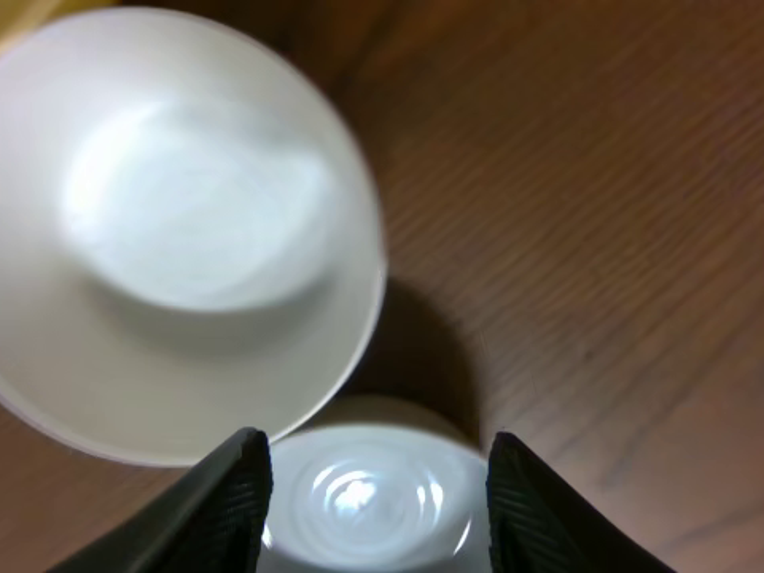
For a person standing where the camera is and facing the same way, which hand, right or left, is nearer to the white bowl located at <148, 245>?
left
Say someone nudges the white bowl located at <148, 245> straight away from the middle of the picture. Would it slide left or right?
left
